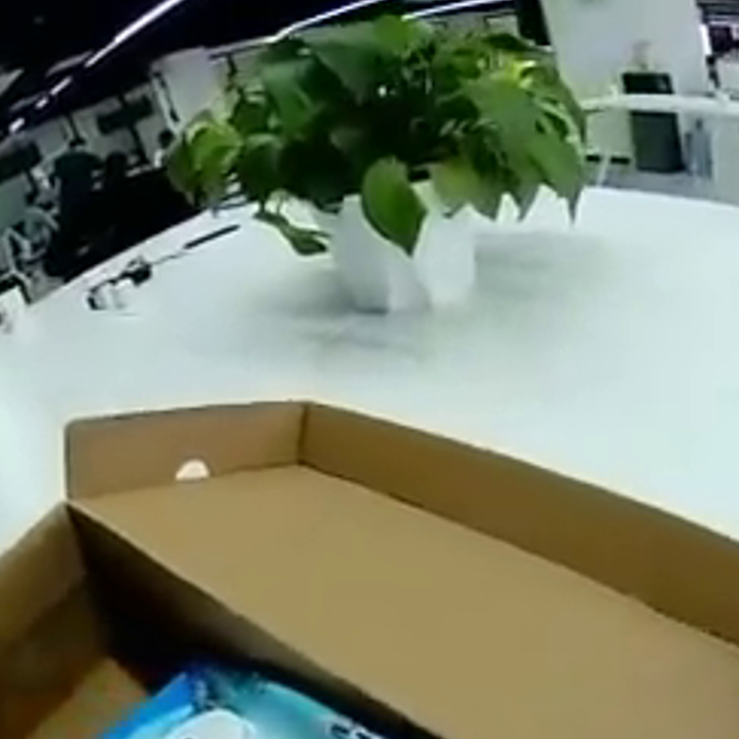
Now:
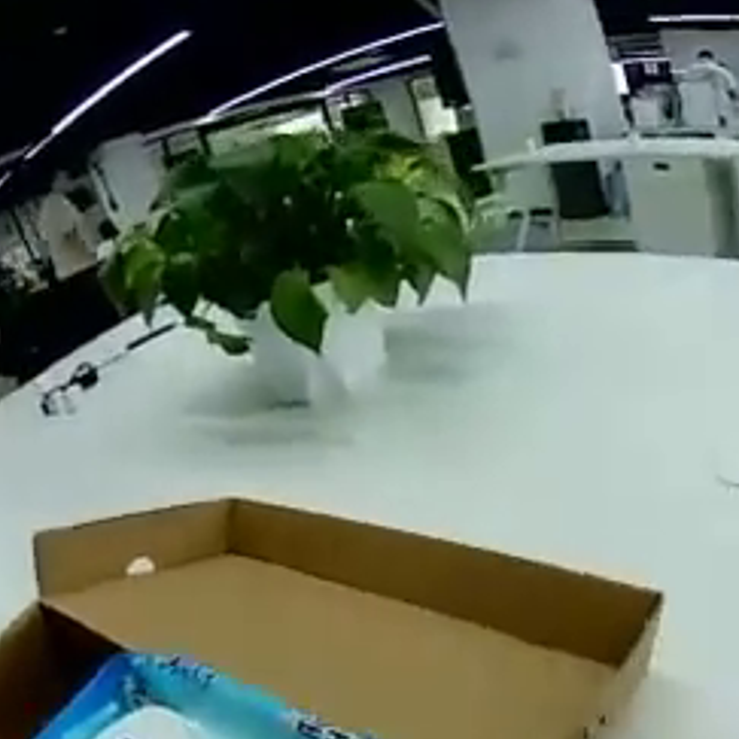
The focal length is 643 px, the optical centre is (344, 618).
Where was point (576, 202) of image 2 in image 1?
[652, 156]
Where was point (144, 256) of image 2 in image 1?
[215, 140]
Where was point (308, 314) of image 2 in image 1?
[404, 211]
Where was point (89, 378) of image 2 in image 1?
[142, 273]
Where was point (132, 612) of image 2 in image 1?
[178, 529]
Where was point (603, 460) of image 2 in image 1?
[726, 413]
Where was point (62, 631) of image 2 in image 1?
[93, 540]
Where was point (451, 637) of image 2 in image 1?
[573, 595]
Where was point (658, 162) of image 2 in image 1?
out of view
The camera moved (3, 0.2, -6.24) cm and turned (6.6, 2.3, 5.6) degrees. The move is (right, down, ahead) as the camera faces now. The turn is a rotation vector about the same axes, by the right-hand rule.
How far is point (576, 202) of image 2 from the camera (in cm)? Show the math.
Same point in image 1: (652, 156)
Lens distortion: too large to triangulate
Depth by eye ≈ 379.0 cm
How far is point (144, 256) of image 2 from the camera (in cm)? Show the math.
Same point in image 1: (215, 140)
Lens distortion: too large to triangulate
Depth by eye ≈ 53.6 cm
